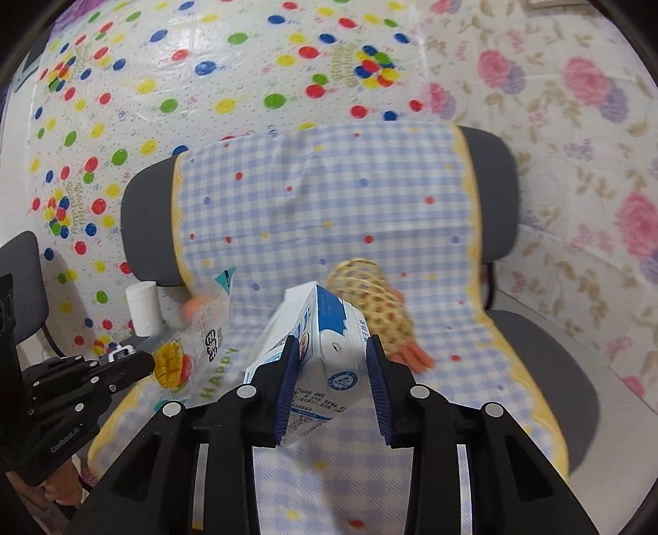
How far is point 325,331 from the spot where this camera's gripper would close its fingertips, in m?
0.011

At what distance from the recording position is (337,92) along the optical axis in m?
0.534

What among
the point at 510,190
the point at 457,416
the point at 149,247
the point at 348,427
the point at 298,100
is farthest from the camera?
the point at 298,100

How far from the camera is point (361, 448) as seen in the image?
21.1cm

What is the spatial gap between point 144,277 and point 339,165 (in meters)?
0.477

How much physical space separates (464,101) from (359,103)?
29.6cm

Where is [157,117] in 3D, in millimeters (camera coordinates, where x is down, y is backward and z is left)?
(-408, -420, 436)

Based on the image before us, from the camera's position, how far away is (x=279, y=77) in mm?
476

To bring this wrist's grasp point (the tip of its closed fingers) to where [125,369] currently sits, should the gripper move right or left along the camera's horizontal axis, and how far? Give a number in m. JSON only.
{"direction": "left", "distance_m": 0.136}

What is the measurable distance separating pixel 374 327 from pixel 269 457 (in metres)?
0.179

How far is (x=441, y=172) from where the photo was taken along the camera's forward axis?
15.53 inches

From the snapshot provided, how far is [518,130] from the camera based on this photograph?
377mm

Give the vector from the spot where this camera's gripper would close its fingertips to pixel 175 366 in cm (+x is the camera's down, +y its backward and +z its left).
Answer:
(3.2, -3.7, 12.5)

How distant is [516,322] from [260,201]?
500mm

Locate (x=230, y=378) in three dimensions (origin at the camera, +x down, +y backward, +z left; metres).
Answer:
(0.137, -0.316, 0.141)

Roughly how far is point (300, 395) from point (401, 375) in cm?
5.8

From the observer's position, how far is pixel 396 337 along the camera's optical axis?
0.283 m

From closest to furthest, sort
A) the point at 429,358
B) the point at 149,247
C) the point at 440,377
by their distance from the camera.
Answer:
the point at 440,377
the point at 429,358
the point at 149,247

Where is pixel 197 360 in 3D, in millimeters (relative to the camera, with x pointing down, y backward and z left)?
(72, -197, 121)

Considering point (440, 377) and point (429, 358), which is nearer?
point (440, 377)

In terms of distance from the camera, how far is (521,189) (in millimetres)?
431

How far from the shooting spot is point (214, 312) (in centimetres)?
21.9

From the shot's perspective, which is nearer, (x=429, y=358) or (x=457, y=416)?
(x=457, y=416)

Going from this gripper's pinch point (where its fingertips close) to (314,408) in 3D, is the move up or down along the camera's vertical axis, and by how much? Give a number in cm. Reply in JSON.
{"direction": "down", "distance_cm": 3.3}

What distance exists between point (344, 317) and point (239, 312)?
393 mm

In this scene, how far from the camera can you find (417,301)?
0.454m

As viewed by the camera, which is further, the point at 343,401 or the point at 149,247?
the point at 149,247
